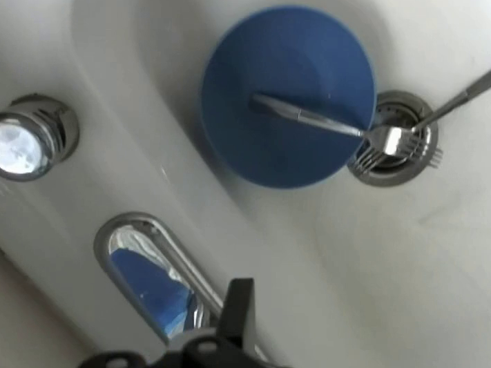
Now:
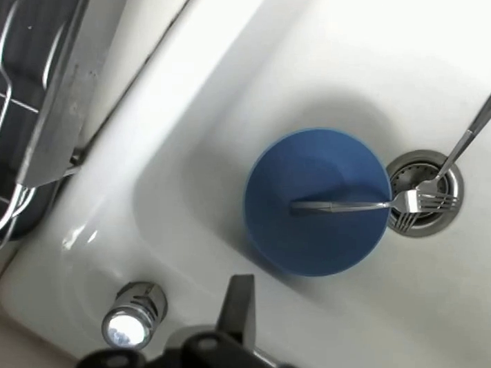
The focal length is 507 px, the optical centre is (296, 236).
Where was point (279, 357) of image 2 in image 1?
[194, 256]
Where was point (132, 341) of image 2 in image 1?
[20, 168]
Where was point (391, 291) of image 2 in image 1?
[321, 231]
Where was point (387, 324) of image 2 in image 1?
[305, 264]
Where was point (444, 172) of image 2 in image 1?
[422, 127]
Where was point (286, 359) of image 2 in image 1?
[201, 260]
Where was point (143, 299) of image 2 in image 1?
[52, 118]
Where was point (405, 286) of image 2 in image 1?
[337, 231]
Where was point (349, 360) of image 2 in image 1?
[262, 285]
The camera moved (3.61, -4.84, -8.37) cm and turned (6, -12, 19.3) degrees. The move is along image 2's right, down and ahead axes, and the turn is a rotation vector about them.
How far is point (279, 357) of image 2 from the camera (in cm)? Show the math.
Match in image 1: (194, 256)
Lens distortion: small
Corrected for the turn = (194, 256) rotated by (-6, 12, -19.3) degrees = (320, 323)
Disparity in x = 320 - 279 = 41 px
Pixels from centre = 320 - 296 = 24 px
Depth = (focal length * move right - pixels from centre * move ahead) / disparity = (507 * 3.61 - 24 * (-8.37)) / 41 = (1830.27 - (-200.88)) / 41 = 2031.15 / 41 = 49.5 cm
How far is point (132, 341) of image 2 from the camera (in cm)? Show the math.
Match in image 1: (20, 168)
Lens distortion: small
Corrected for the turn = (20, 168) rotated by (-6, 12, -19.3) degrees = (146, 294)
Disparity in y = 294 - 341 = -47 px
Pixels from centre = 294 - 236 = 58 px
Depth = (focal length * move down - pixels from centre * move ahead) / disparity = (507 * (-4.84) - 58 * (-8.37)) / (-47) = (-2453.88 - (-485.46)) / (-47) = -1968.42 / (-47) = 41.9 cm
